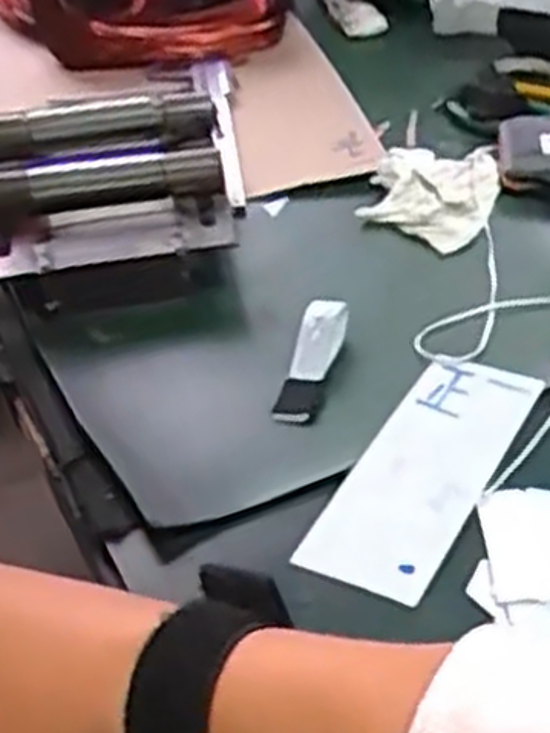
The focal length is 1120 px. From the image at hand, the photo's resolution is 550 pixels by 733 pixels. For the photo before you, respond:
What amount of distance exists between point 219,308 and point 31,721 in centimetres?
37.2

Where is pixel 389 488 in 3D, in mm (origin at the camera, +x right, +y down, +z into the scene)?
(51, 54, 493)

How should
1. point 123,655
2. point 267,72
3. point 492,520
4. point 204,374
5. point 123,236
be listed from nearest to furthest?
point 123,655 → point 492,520 → point 204,374 → point 123,236 → point 267,72

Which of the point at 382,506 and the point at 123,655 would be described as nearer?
the point at 123,655

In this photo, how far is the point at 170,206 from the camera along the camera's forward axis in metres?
0.657

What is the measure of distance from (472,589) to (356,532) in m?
0.055

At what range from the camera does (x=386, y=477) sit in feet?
1.636

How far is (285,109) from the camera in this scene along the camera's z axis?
82.3 centimetres

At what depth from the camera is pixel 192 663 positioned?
10.18 inches

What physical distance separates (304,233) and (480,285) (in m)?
0.124

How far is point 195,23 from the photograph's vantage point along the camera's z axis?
89.0cm

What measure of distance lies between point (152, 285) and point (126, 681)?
1.247 feet

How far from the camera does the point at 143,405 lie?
574mm

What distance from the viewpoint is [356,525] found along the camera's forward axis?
1.562 ft

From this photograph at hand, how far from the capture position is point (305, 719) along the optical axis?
0.770ft

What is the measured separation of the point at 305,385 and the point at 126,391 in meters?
0.094

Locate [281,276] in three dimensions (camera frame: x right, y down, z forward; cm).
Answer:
(0.4, -4.9, 64.1)

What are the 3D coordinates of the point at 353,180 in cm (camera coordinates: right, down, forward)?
(4.9, -11.3, 71.2)

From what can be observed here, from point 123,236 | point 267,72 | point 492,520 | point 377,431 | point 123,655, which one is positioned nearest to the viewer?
point 123,655

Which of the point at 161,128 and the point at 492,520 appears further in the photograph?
the point at 161,128

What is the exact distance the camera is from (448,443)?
51.7 centimetres

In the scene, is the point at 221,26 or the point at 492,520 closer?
the point at 492,520

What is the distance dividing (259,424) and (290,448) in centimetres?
2.5
